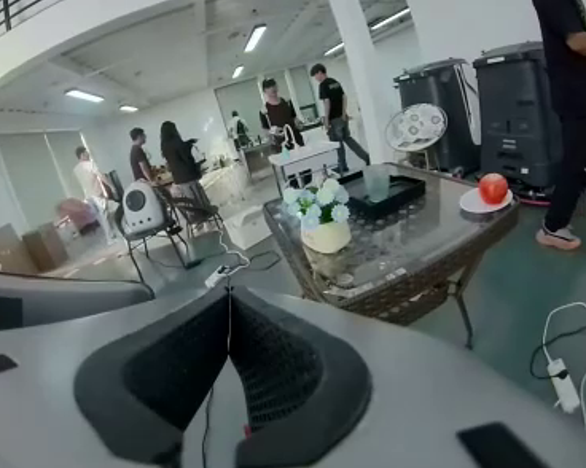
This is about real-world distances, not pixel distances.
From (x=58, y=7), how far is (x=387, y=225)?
307.4 centimetres

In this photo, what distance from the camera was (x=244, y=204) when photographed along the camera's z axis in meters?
3.636

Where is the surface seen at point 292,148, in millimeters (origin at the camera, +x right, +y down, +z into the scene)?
(16, -896, 2484)

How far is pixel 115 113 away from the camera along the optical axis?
12.896ft

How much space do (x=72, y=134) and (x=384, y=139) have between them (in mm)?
6190

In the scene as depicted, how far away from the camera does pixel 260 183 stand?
436.0 cm

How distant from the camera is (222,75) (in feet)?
14.667

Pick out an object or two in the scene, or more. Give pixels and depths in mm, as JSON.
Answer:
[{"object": "cup", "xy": [378, 182], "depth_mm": 690}]

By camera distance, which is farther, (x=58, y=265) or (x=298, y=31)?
(x=298, y=31)

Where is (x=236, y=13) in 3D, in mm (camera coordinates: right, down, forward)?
(-628, -3054, 2404)

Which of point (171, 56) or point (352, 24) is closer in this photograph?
point (352, 24)

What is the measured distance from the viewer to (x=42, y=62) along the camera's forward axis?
45.86 inches

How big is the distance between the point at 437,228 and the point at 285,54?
6.051 metres

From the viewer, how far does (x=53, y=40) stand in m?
1.007

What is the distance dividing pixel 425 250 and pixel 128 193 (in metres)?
1.878

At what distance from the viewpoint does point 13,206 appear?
2220 millimetres

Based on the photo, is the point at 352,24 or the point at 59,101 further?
the point at 59,101

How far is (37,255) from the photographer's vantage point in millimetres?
2483
